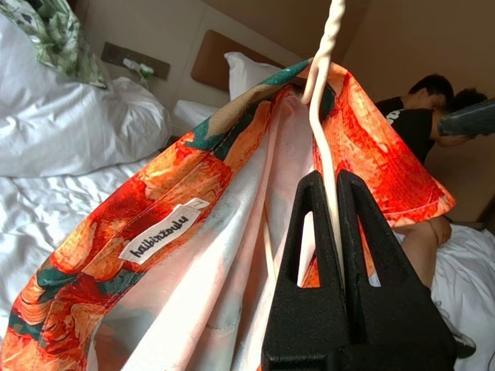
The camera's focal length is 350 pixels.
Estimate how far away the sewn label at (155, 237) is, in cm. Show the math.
True size ≈ 4.6 cm
Edge pixels: (126, 260), (204, 200)
Size in the image = sqrt((204 - 126)^2 + (260 - 200)^2) = 98 px
Distance = focal length * true size / size in the image = 350 * 4.6 / 98 = 16.4 cm
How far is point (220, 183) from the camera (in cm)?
15.9
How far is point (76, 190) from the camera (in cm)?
77.2
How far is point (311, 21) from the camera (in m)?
2.594
